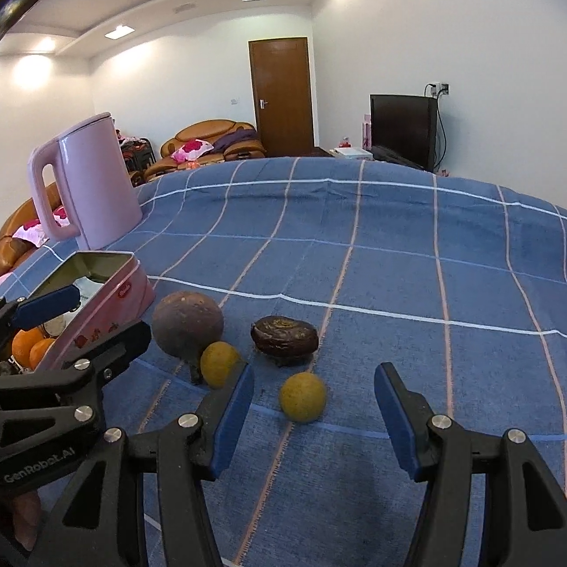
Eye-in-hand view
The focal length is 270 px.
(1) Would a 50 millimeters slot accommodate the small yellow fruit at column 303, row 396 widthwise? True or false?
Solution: true
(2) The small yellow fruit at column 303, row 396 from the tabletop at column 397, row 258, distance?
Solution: about 171 millimeters
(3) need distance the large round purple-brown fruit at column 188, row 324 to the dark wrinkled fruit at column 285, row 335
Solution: about 59 millimeters
